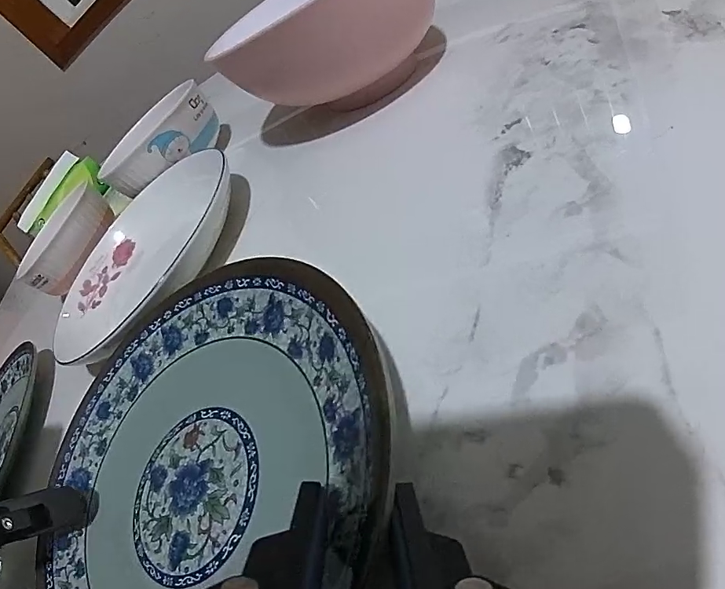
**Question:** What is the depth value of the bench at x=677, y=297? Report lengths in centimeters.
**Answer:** The depth is 11.6 cm.

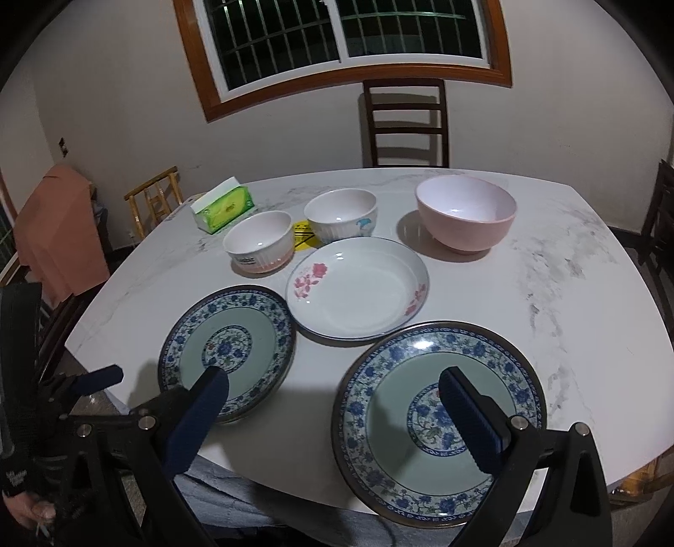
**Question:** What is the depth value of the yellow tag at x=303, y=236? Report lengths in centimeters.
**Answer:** The depth is 45.6 cm.

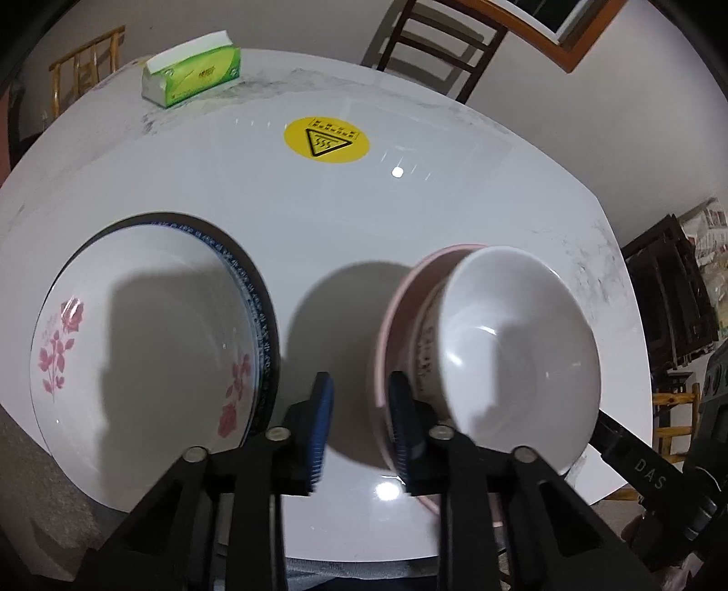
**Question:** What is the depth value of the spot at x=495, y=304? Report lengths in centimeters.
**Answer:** The depth is 14.9 cm.

